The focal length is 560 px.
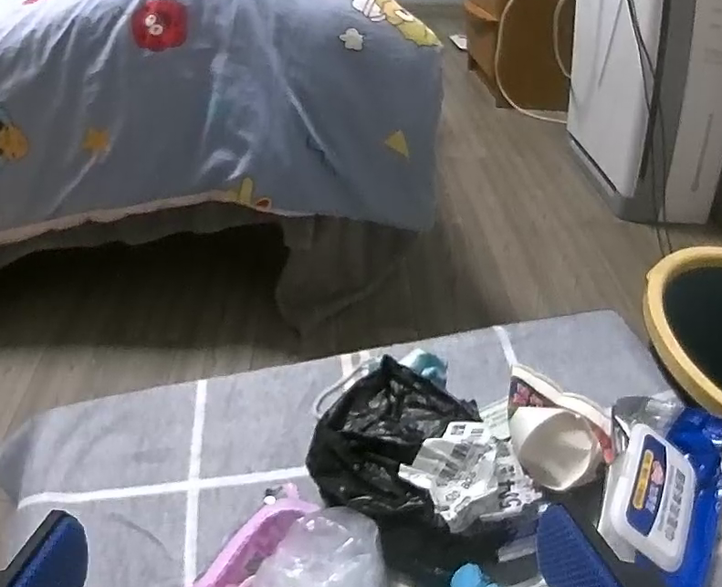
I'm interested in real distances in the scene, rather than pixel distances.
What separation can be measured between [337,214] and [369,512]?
1.575 feet

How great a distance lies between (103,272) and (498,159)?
3.016ft

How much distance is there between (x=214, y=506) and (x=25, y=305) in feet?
2.578

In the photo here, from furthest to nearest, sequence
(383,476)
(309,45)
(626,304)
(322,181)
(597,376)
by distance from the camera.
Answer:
1. (626,304)
2. (322,181)
3. (309,45)
4. (597,376)
5. (383,476)

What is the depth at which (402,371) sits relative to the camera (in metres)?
0.370

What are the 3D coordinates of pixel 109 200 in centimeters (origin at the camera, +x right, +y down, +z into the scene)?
(-34.6, -13.7, 72.4)

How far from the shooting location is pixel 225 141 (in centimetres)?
67.6

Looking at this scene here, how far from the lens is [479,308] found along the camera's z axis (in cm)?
86.5

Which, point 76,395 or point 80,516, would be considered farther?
point 76,395

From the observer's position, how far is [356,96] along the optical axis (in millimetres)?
655

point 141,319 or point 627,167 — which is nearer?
point 141,319

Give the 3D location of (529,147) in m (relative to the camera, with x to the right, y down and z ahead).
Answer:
(0.435, -0.380, 1.372)

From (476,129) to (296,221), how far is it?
905mm

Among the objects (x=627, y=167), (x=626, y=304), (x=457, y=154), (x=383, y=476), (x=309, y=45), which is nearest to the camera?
(x=383, y=476)

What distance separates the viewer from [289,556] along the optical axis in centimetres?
27.1

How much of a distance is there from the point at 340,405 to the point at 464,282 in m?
0.599

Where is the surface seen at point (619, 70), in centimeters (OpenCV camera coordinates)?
(52.6, -46.0, 99.4)

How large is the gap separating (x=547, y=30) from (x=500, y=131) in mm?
356

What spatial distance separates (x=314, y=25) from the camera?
628 mm

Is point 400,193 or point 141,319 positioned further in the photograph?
point 141,319

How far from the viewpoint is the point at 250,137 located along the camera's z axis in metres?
0.663

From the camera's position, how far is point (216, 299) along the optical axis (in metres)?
0.900

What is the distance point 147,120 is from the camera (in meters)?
0.675
